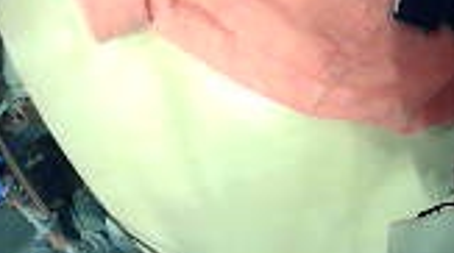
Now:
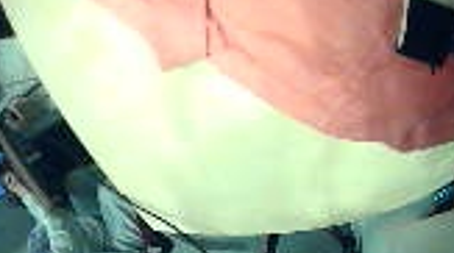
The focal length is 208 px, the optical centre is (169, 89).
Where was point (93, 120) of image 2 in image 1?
[75, 140]
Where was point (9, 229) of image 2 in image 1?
[9, 230]
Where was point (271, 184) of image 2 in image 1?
[279, 240]
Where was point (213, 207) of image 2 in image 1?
[208, 250]
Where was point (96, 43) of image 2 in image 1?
[70, 53]
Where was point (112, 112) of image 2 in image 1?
[93, 135]
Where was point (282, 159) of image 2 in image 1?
[297, 217]
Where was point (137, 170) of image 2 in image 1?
[124, 200]
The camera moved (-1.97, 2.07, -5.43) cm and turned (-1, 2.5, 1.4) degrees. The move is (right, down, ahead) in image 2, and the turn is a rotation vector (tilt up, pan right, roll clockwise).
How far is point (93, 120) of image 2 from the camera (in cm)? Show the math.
Same point in image 1: (75, 140)
Lens distortion: too large to triangulate
Depth by eye ≈ 33.2 cm
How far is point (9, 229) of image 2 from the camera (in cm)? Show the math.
Same point in image 1: (9, 230)
Lens distortion: too large to triangulate
Depth by eye ≈ 152.1 cm
